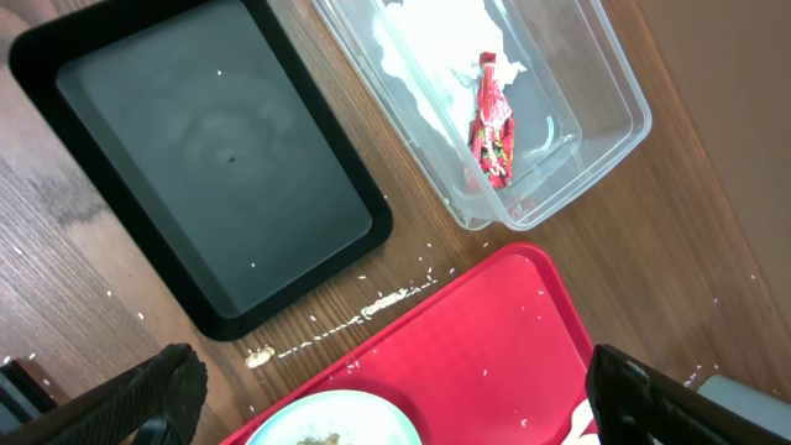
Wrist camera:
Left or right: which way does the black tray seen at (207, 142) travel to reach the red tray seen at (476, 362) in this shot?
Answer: right
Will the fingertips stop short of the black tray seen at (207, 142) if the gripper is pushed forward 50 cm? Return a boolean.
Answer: false
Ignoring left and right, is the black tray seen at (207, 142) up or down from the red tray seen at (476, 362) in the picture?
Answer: up
